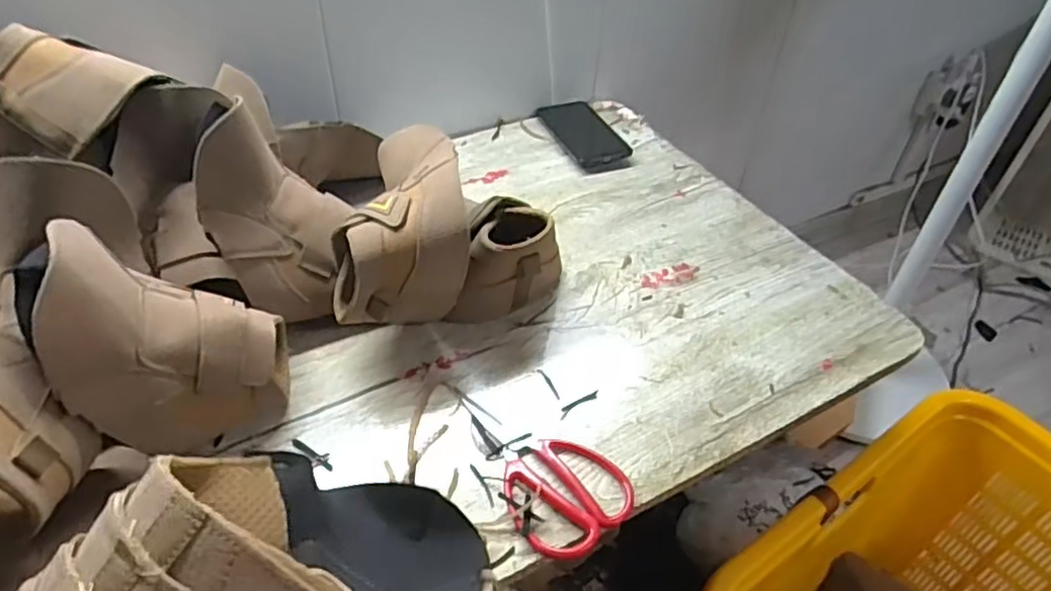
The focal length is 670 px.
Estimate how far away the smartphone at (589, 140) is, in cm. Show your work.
Edges: (535, 112), (631, 153)
Real size parallel to the image plane ≈ 15.1 cm
Apparent size = √((631 − 535)² + (153 − 112)²) = 104 px
Depth = focal length × real size / apparent size = 670 × 15.1 / 104 = 97.3 cm
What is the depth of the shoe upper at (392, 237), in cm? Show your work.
Edges: (402, 129), (402, 324)
Real size parallel to the image plane ≈ 18.7 cm
Apparent size = 324 − 129 = 195 px
Depth = focal length × real size / apparent size = 670 × 18.7 / 195 = 64.3 cm
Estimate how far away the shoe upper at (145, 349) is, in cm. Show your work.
Edges: (32, 304), (281, 419)
Real size parallel to the image plane ≈ 21.4 cm
Apparent size = √((281 − 32)² + (419 − 304)²) = 274 px
Depth = focal length × real size / apparent size = 670 × 21.4 / 274 = 52.3 cm
